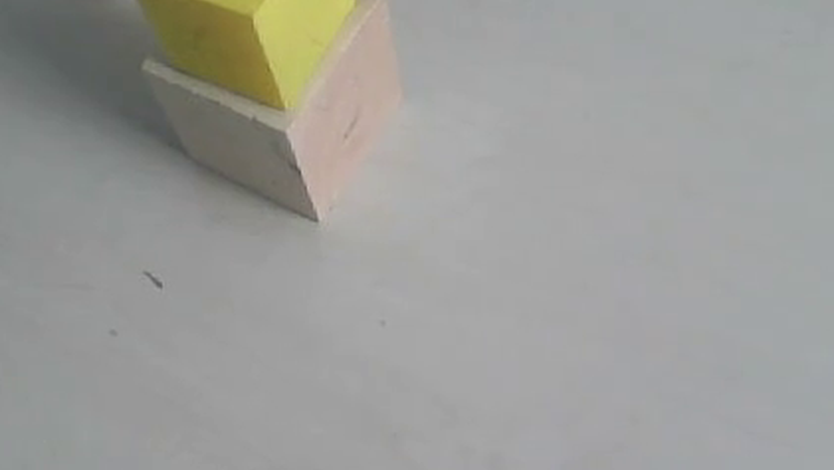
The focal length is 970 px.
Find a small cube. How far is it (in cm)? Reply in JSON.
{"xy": [290, 155], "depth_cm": 41.7}
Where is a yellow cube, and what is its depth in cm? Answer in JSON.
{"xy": [246, 20], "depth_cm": 35.4}
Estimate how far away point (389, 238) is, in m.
0.458
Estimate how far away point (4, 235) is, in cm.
50.3
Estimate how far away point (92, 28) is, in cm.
54.9
